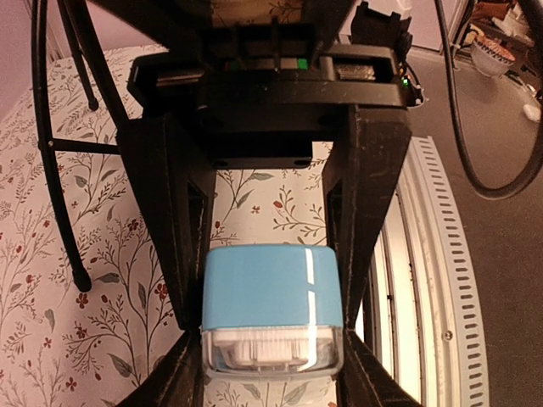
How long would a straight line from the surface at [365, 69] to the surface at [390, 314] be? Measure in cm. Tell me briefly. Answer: Around 24.4 centimeters.
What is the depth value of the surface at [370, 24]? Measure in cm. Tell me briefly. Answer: Looks like 33.0 centimeters.
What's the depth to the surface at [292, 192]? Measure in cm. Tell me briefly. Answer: The surface at [292, 192] sits about 33.3 centimeters away.
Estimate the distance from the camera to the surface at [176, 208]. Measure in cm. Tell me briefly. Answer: 9.0 centimeters.
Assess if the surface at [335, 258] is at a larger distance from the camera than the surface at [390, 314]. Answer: no
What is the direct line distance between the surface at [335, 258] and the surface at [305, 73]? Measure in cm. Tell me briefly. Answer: Looks like 5.8 centimeters.
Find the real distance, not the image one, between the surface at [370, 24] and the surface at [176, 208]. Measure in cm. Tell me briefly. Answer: I'd say 38.1 centimeters.
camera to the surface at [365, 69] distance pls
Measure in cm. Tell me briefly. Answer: I'd estimate 9.2 centimeters.
